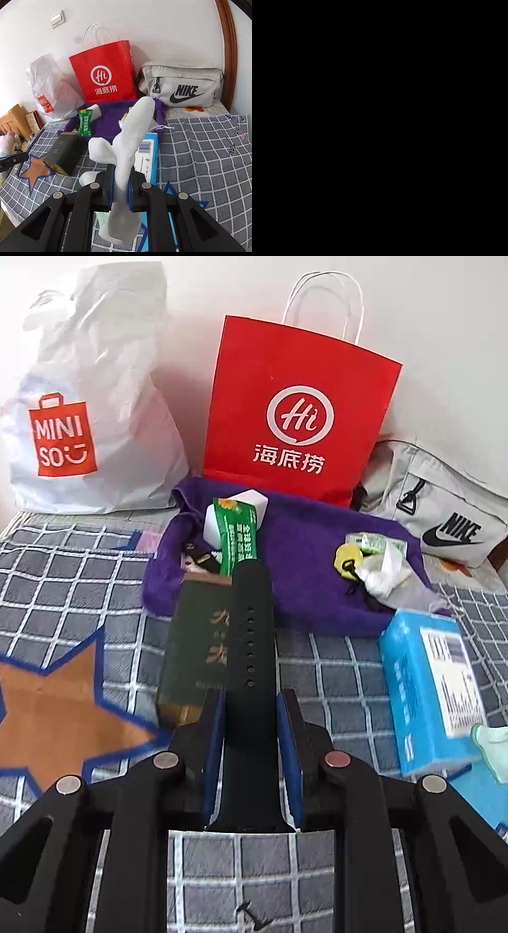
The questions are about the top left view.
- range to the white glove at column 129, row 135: 4 inches
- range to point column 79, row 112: 17 inches
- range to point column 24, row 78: 22 inches
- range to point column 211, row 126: 13 inches
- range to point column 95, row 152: 4 inches
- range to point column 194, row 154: 10 inches
